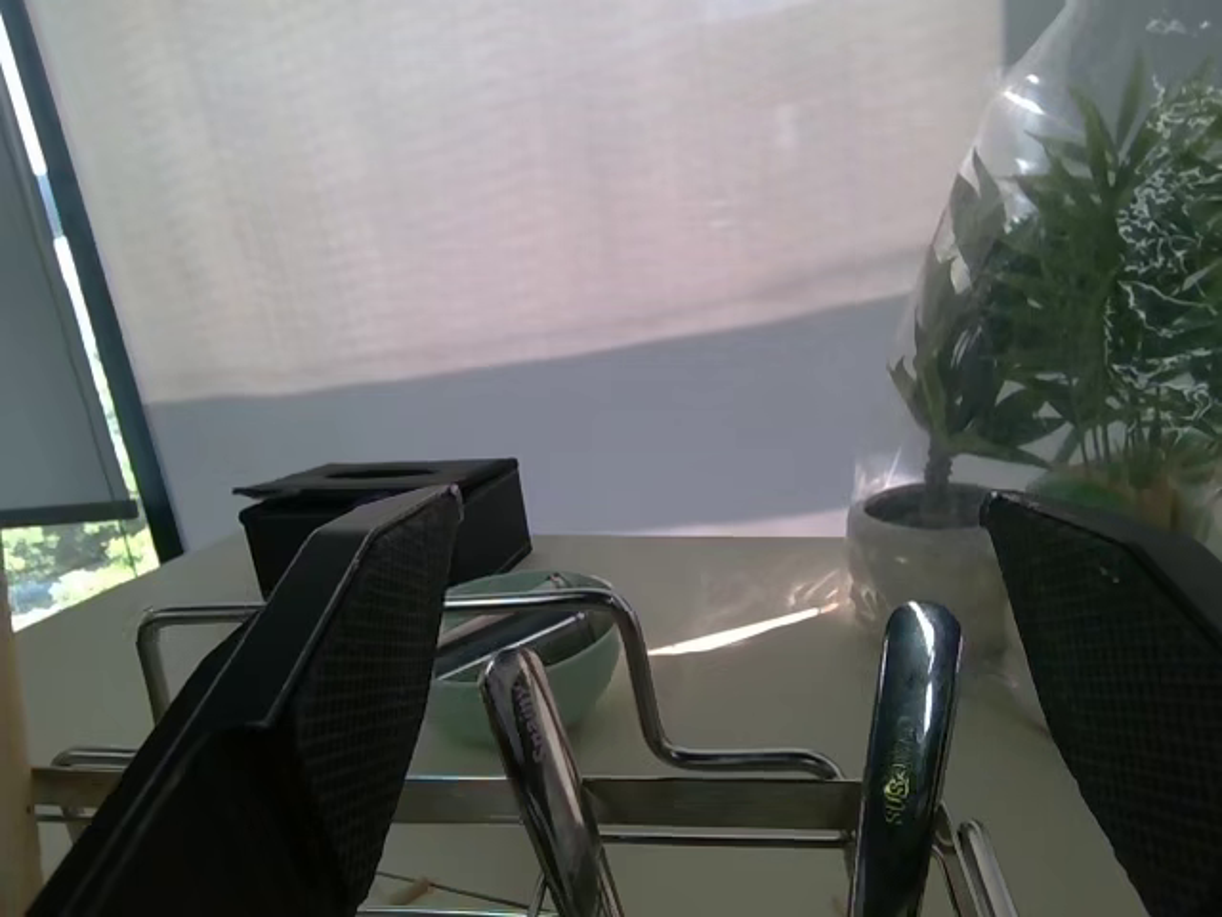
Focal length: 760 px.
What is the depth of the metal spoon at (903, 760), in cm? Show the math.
True span ≈ 1.0 cm
Endpoints: (867, 755), (945, 767)
Span in pixels = sqrt((945 - 867)^2 + (767 - 755)^2) = 79 px
Depth = focal length * true span / span in pixels = 760 * 1.0 / 79 = 9.6 cm
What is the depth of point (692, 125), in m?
0.739
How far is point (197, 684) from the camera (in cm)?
6.1
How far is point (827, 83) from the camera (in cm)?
69.7
